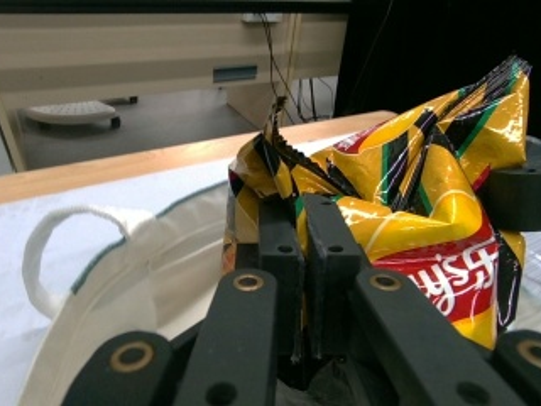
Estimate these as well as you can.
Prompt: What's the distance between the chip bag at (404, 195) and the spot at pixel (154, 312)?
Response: approx 203 millimetres

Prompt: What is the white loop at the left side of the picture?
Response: A fabric handle

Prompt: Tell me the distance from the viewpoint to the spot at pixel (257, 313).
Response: The camera is 61 millimetres from the spot at pixel (257, 313).

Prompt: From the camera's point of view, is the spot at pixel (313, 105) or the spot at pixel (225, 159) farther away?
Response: That would be the spot at pixel (313, 105).

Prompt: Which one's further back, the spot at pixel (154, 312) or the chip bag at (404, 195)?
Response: The spot at pixel (154, 312), I'd say.

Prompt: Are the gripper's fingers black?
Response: Yes, they are black.

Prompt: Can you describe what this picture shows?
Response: A black gripper is holding a crumpled yellow, red and black snack bag above a white fabric container with a loop handle, on a table in an office-like room.

